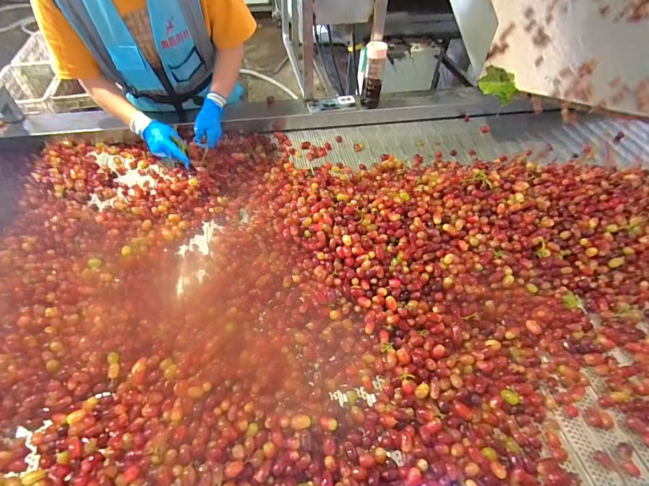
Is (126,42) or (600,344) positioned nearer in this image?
(600,344)

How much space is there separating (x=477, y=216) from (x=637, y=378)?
0.45 meters

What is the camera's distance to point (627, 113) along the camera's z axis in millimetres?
1056

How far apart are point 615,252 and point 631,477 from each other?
50.8 cm

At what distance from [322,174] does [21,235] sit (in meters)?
0.78

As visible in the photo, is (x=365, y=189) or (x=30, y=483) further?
(x=365, y=189)

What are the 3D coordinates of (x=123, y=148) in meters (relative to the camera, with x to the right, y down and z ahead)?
(-0.634, -0.297, 1.088)

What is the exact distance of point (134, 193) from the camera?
3.159 ft

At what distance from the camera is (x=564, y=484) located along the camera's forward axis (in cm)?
57.8

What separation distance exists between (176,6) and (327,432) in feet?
3.41

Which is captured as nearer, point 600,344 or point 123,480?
point 123,480

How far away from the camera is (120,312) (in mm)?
709

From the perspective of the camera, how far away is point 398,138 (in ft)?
3.87

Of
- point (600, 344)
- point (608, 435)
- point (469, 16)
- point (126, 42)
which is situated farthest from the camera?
point (469, 16)

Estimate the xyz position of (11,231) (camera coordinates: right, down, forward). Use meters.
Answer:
(-0.769, -0.027, 0.841)

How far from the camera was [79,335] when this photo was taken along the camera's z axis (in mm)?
678

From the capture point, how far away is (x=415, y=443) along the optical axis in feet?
1.95

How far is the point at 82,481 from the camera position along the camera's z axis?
524 mm

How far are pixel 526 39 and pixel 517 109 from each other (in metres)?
0.27

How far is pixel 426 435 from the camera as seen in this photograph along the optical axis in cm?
59.9

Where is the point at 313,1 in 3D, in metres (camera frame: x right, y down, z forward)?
(-0.032, -0.694, 1.007)

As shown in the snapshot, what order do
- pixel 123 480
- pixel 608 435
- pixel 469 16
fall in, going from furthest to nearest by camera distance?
pixel 469 16
pixel 608 435
pixel 123 480

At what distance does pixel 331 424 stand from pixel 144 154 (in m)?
0.95
